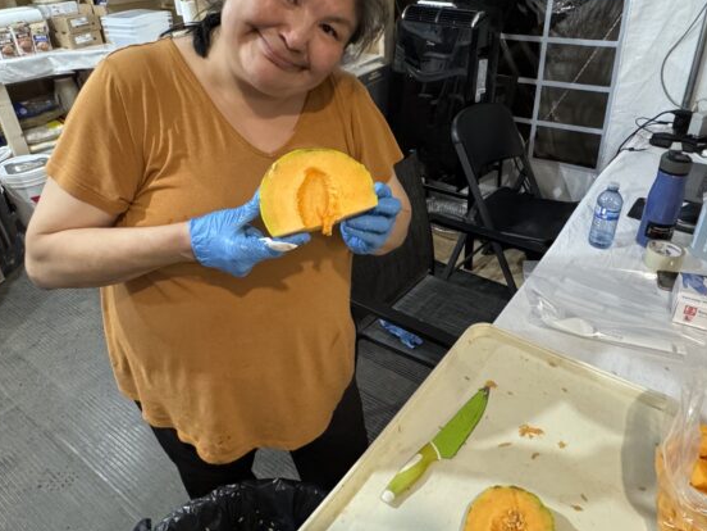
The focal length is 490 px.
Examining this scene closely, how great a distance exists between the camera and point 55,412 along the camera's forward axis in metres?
2.07

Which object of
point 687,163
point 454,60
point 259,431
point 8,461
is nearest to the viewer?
point 259,431

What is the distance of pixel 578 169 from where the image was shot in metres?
2.83

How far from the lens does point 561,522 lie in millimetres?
717

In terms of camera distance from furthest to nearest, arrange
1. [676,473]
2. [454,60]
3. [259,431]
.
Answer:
[454,60]
[259,431]
[676,473]

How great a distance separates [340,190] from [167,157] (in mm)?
289

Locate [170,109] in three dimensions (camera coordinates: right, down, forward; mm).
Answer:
(-297, -258, 803)

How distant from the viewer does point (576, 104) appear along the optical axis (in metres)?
2.67

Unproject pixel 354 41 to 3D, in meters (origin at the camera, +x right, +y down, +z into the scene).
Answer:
(0.00, -0.40, 0.85)

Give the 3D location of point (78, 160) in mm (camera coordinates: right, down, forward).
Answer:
(-416, -162, 759)

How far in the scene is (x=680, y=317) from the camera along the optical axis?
1112 millimetres

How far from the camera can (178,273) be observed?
882 mm

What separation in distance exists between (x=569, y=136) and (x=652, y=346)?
2066mm

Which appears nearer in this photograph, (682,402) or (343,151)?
(682,402)

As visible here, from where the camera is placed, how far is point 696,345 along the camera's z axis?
1.05 metres

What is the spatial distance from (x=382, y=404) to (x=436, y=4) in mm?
1950

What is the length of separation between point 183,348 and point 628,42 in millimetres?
2554

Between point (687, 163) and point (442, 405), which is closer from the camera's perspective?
point (442, 405)

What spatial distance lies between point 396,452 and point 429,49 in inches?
85.3

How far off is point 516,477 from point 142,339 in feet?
2.23

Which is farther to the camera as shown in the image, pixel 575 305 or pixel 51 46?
pixel 51 46

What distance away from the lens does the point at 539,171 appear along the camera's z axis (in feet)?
9.81

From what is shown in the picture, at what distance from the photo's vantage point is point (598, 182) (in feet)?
6.29
